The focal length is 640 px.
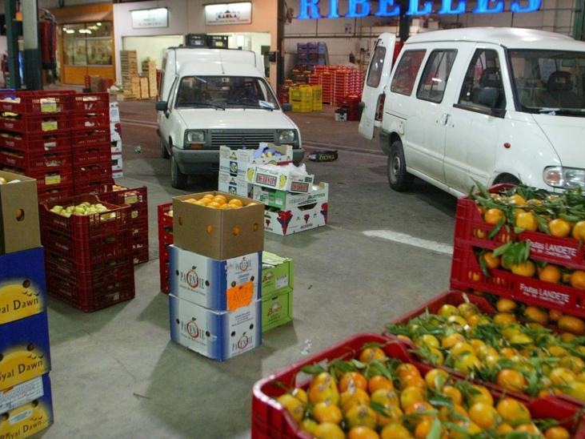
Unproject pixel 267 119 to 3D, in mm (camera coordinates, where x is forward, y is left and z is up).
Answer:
(9464, 368, 1469)

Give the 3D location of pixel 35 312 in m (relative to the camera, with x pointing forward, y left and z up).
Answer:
(3.38, 1.36, -0.49)

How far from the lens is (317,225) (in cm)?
766

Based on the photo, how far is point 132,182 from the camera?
33.3 feet

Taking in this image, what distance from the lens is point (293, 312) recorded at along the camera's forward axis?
515cm

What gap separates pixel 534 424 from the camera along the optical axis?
2.01 m

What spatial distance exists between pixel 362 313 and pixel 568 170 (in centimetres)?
253

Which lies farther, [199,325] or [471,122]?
[471,122]

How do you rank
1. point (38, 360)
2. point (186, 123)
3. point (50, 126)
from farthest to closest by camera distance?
point (186, 123) > point (50, 126) > point (38, 360)

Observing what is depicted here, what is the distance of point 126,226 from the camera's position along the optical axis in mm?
5199

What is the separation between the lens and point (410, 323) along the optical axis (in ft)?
8.85

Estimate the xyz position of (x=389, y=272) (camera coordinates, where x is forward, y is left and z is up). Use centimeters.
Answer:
(615, -92, -51)

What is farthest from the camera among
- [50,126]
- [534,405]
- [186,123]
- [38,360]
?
[186,123]

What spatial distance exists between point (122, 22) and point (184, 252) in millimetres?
29137

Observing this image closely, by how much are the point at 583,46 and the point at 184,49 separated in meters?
6.53

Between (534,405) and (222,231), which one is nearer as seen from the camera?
(534,405)

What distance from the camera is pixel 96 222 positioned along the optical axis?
16.1 ft

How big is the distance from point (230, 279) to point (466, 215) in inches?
66.3

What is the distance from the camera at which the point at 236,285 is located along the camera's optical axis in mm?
4193

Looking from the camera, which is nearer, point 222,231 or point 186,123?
point 222,231

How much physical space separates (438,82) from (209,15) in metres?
21.4

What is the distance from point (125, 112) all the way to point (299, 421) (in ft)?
70.0

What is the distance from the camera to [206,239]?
4112mm
